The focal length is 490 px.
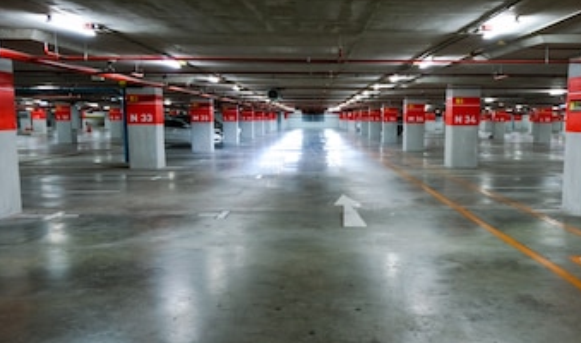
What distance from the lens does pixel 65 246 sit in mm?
8361

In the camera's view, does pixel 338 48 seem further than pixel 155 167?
No

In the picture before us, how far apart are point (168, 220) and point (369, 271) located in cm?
512

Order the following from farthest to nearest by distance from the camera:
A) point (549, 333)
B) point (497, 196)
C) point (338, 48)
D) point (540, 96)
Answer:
point (540, 96) > point (497, 196) > point (338, 48) > point (549, 333)

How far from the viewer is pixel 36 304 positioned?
18.9ft

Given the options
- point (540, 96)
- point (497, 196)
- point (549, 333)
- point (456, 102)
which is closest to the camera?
point (549, 333)

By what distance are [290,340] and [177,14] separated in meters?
5.36

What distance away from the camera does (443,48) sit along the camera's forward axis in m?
11.0

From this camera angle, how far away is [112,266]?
23.4 feet

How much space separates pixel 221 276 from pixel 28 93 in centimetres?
2301

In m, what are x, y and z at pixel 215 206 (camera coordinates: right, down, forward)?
(-1.73, 0.82, 11.76)

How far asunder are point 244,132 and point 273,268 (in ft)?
136

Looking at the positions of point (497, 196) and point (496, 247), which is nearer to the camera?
point (496, 247)

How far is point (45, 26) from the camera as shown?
28.5ft

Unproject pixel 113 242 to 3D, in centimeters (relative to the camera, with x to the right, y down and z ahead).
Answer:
(-293, 119, 853)

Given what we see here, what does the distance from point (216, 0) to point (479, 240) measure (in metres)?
5.64

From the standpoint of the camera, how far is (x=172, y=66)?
48.1 ft

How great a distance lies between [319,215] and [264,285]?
4536 mm

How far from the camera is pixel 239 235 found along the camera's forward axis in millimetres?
8806

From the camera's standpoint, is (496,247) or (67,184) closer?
(496,247)

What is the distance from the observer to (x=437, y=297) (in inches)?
220

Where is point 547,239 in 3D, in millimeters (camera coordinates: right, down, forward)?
(4448, 1168, 8205)

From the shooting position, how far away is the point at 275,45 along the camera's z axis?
10.7 meters
